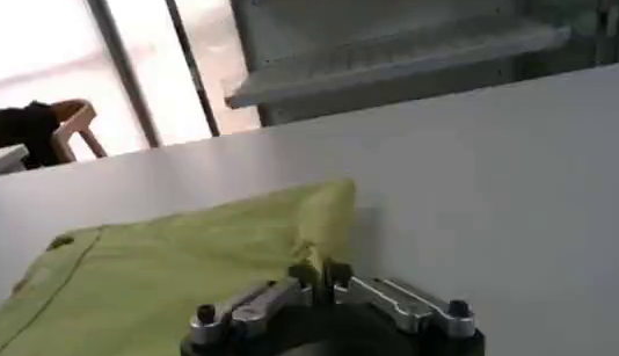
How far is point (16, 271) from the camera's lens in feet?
1.143

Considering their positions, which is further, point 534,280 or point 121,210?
point 121,210

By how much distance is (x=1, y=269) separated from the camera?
0.361m

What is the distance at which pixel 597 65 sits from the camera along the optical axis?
2.811ft

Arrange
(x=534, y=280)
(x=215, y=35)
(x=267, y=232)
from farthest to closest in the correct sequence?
(x=215, y=35)
(x=267, y=232)
(x=534, y=280)

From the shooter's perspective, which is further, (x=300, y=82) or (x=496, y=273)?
(x=300, y=82)

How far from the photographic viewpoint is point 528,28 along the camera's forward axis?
3.337ft

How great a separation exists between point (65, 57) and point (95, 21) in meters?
0.281

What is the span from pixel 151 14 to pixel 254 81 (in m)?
0.750

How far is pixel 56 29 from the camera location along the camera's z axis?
69.23 inches

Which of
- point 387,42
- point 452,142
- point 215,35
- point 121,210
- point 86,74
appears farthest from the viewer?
point 86,74

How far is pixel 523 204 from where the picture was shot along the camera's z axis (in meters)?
0.266

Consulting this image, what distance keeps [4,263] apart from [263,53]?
117.3 centimetres

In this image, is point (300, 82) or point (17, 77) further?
point (17, 77)

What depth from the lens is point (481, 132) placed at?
0.384 meters

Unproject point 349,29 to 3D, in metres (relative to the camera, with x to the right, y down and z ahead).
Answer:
(0.137, -0.506, 1.329)

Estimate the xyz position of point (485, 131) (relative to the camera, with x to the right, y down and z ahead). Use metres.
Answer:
(0.176, -0.046, 0.384)

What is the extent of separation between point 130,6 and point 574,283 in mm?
1866

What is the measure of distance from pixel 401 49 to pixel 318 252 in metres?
1.012

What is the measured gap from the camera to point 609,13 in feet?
2.637

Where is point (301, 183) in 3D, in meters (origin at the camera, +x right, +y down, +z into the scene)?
(-0.007, 0.006, 0.376)

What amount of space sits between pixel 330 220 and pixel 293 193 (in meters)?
0.055

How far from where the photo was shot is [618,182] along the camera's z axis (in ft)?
0.863
